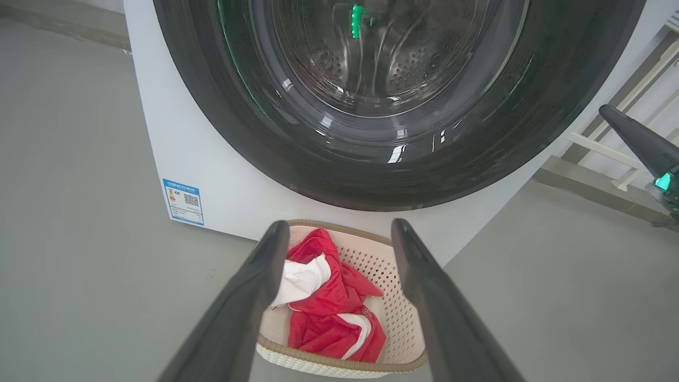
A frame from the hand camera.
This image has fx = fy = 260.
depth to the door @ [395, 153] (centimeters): 37.9
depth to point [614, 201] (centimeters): 133.8
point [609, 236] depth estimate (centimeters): 112.8
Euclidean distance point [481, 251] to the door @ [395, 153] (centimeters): 60.8
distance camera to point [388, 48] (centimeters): 33.8
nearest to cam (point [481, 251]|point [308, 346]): point [308, 346]
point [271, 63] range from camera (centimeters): 33.8
